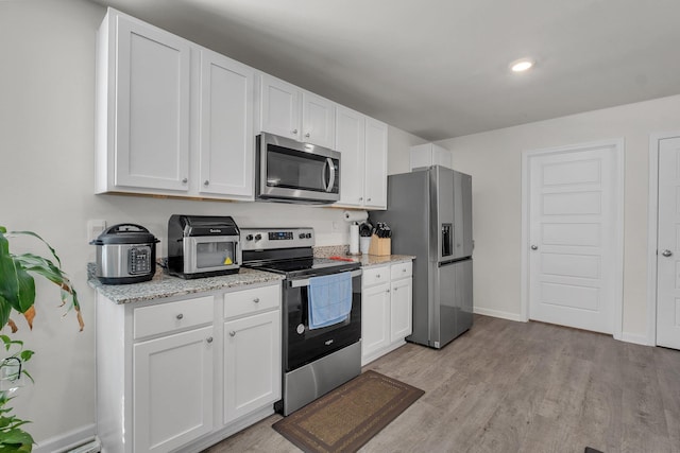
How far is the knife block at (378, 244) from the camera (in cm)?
333.2
